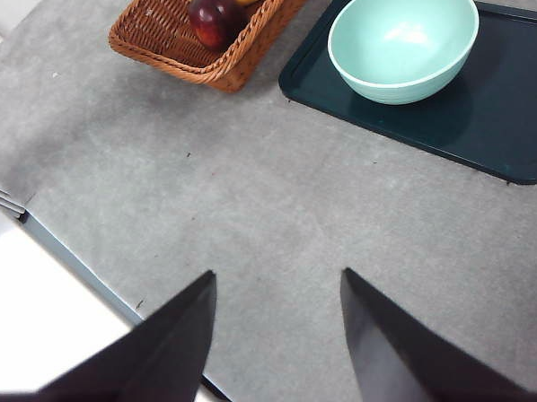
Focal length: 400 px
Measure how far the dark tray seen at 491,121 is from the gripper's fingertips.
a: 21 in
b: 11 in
b
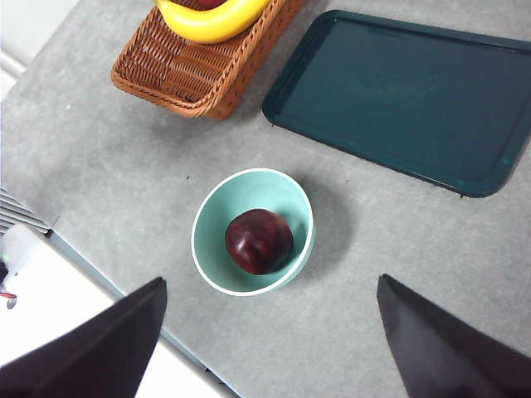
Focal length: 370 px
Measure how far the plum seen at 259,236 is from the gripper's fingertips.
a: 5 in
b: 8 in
b
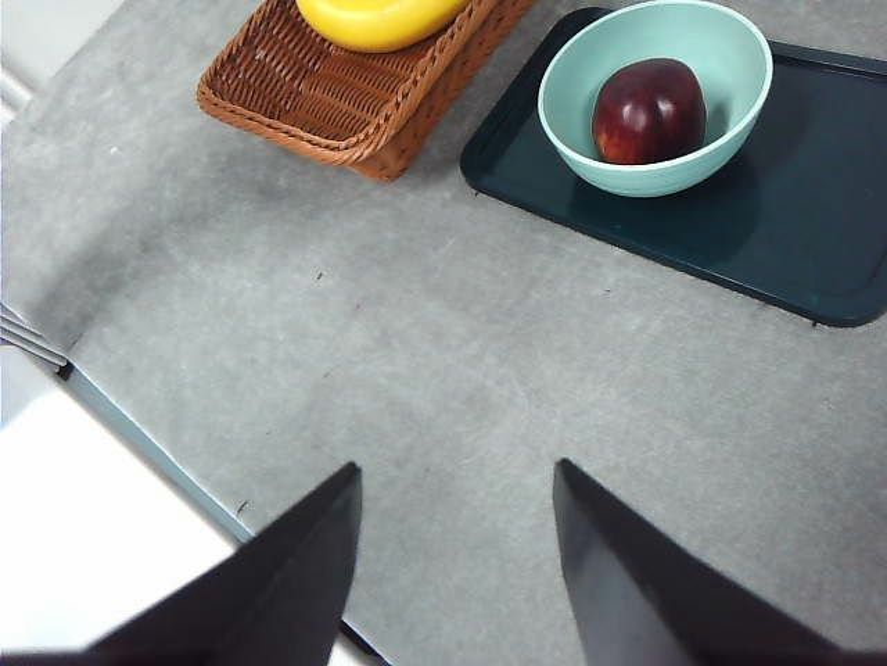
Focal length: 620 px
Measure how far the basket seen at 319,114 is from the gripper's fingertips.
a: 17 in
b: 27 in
a
